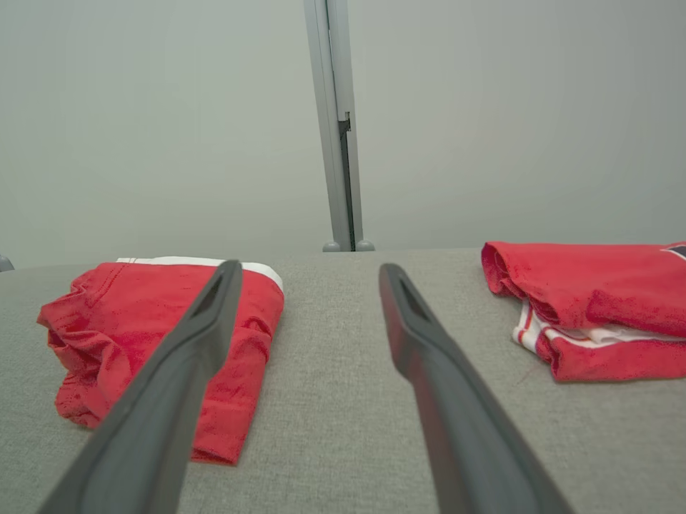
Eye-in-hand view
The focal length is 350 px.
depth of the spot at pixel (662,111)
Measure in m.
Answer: 0.567 m
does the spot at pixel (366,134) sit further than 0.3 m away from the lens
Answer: Yes
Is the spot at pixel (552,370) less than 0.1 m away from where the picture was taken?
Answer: No
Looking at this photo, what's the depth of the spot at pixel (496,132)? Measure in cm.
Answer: 61.3 cm
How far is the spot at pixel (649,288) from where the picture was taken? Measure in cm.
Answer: 26.6 cm
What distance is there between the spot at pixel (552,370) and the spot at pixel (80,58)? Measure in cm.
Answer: 89.2 cm
